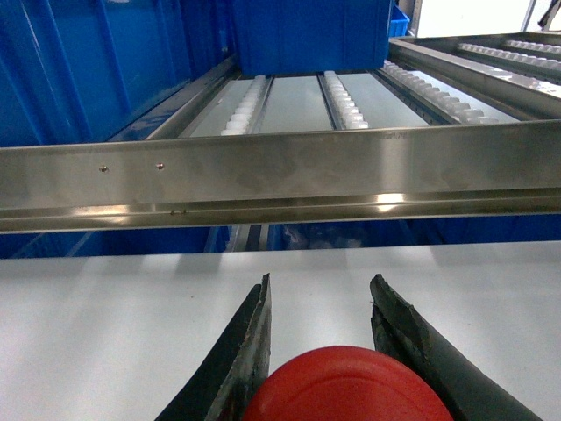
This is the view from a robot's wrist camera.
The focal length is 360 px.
<question>Pixel <491, 205> or pixel <499, 87>: which one is farther away from the camera?</question>
<answer>Pixel <499, 87></answer>
<question>Please identify which of pixel <473, 78> and pixel <396, 335> is nearest the camera.</question>
<answer>Pixel <396, 335></answer>
<question>Can you tell me whether pixel <492, 309> or pixel <302, 365> is closer to the camera?</question>
<answer>Pixel <302, 365></answer>
<question>What's the depth of pixel <169, 98> in this frame, in centimetres?</question>
<answer>53.9 centimeters</answer>
<question>what is distance between pixel <169, 98> and pixel <492, 309>
Report lengths in centimetres.</question>
<answer>51.3 centimeters</answer>
<question>Straight-line distance, pixel <302, 365> to pixel <396, 335>, in centimetres?</question>
<answer>2.5 centimeters</answer>
